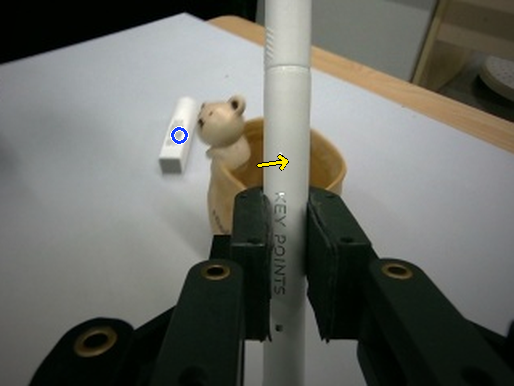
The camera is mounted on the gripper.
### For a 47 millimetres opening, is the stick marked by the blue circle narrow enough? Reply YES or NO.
YES

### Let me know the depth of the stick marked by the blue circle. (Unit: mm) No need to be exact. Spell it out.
three hundred four millimetres

